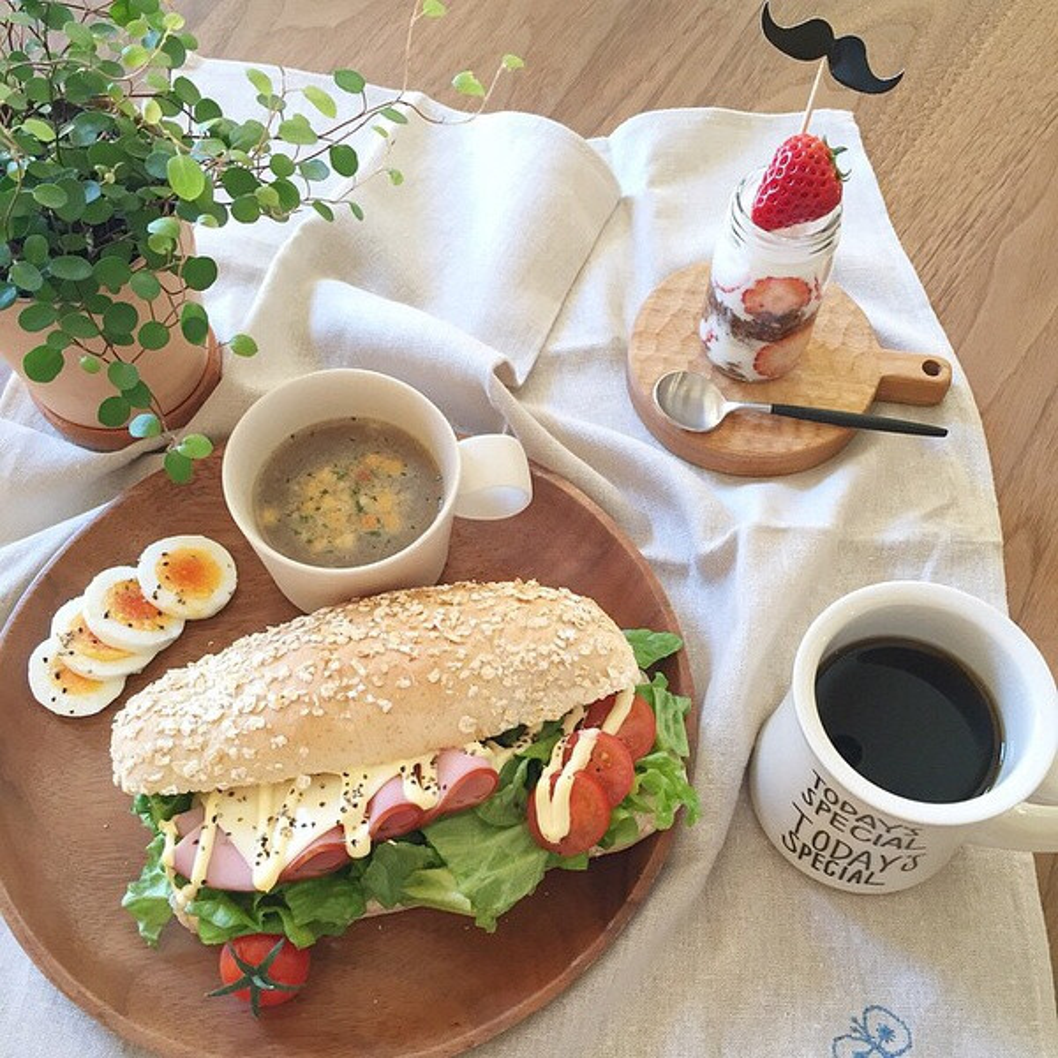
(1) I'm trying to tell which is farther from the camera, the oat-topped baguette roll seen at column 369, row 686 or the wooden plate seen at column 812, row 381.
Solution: The wooden plate.
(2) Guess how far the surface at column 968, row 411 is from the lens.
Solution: 76.4 cm.
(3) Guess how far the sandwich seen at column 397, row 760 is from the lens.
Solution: 66.0 cm.
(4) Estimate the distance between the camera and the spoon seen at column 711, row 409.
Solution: 74.6 cm.
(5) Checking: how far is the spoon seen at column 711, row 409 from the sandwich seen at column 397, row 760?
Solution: 21.6 cm.
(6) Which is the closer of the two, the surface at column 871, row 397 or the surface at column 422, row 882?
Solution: The surface at column 422, row 882.
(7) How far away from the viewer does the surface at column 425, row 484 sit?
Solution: 69.4 cm.
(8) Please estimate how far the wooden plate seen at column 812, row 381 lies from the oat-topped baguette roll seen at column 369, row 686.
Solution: 25.2 cm.
